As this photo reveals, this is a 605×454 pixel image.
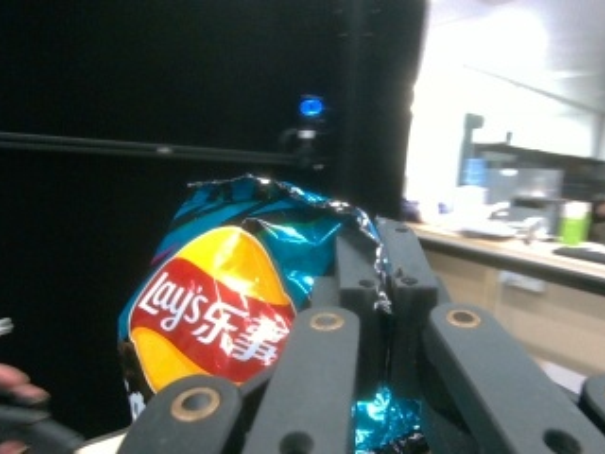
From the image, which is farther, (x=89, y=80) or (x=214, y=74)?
(x=214, y=74)

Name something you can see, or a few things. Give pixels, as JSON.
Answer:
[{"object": "chips bag", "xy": [220, 305]}]

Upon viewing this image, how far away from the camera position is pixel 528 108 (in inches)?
159.17

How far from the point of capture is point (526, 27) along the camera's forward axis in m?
3.667

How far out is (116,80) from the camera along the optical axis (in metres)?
1.170

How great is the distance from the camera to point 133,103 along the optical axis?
47.42 inches

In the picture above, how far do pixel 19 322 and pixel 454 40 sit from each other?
164.76 inches

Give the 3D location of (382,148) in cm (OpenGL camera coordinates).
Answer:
(29.7, 28.7, -149.1)

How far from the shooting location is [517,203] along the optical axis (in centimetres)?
415.5

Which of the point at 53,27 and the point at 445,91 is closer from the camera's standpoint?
the point at 53,27

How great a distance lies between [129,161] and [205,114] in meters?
0.273

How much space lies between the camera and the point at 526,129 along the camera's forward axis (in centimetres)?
407.7

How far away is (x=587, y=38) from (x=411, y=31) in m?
3.270

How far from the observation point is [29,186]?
1.106m

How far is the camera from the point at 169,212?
1319 mm

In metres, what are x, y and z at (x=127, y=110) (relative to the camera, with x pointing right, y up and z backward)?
(-0.491, 0.329, -1.200)

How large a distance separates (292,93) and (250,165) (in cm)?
30.4

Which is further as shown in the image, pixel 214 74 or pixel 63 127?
pixel 214 74
